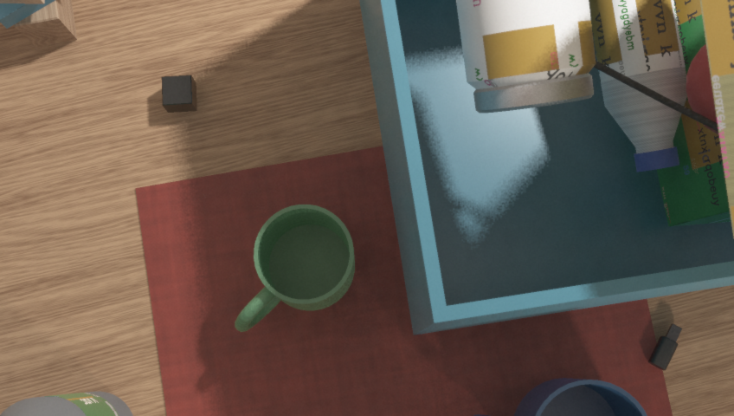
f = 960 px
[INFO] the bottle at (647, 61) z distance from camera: 66.2 cm.
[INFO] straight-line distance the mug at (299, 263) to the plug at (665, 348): 28.6 cm.
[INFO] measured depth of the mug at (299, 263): 74.8 cm.
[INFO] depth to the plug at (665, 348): 73.1 cm.
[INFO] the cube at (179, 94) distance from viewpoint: 75.0 cm.
